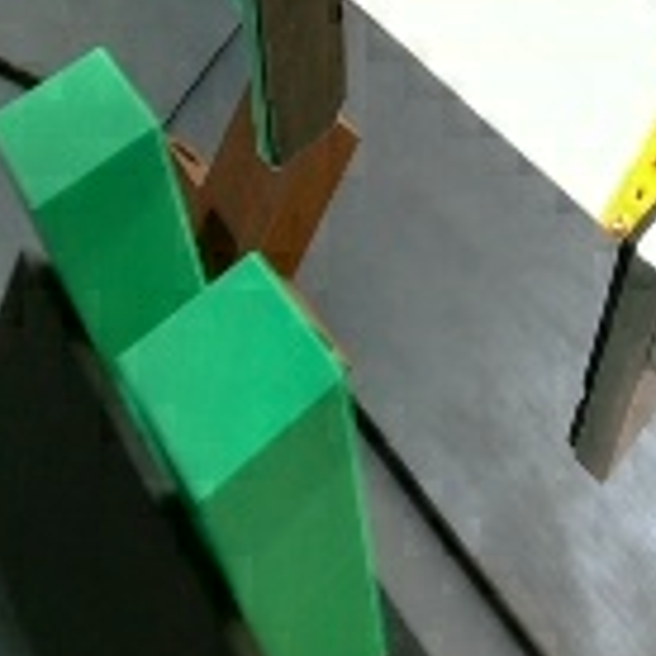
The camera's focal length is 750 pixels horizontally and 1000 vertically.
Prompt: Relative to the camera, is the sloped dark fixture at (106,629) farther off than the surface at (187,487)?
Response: Yep

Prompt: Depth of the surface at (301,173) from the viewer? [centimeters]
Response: 38.7 cm

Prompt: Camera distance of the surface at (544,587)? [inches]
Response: 13.8 in

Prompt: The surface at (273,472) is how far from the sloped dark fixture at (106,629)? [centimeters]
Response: 5.9 cm

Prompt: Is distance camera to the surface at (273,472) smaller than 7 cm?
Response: Nope

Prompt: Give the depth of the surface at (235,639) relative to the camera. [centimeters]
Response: 14.0 cm

